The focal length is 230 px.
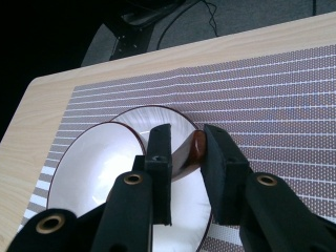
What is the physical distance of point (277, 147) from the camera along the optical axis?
19.9cm

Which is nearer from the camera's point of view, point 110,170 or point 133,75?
point 110,170

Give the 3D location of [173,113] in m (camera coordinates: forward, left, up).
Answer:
(0.234, -0.006, 0.013)

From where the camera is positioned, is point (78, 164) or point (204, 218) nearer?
point (204, 218)

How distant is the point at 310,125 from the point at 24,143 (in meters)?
0.463

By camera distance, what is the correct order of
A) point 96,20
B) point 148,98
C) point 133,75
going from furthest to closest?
point 96,20 → point 133,75 → point 148,98

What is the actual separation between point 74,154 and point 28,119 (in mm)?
310

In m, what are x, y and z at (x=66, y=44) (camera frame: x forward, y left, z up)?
(1.233, 0.554, 0.446)

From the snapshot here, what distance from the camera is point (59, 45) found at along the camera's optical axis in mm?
1192

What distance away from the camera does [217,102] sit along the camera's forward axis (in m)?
0.248

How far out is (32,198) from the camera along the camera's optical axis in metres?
0.351

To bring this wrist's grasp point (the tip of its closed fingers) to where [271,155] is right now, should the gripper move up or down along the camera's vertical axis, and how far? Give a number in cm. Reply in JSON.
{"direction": "down", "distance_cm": 2.0}

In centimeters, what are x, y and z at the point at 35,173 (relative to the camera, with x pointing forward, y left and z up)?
(37.4, 22.1, -8.0)

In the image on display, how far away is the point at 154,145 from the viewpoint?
85 mm

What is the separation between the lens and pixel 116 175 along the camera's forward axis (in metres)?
0.233

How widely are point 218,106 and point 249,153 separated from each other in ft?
0.204

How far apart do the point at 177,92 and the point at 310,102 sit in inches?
5.55

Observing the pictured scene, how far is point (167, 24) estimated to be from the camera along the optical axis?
140.6cm

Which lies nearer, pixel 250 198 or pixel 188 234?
pixel 250 198

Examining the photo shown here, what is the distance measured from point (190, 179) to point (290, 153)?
0.090m

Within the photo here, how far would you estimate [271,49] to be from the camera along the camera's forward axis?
0.790 ft

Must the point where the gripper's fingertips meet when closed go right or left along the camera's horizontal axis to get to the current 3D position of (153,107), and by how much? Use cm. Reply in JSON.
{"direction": "left", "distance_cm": 2.3}

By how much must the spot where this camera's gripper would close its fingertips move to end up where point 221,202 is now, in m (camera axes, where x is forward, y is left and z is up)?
(-0.036, -0.011, -0.019)

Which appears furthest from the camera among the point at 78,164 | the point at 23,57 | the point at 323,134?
the point at 23,57

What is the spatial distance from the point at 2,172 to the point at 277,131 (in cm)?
48.3

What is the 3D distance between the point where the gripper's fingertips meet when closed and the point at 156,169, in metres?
0.041

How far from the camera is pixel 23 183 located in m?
0.381
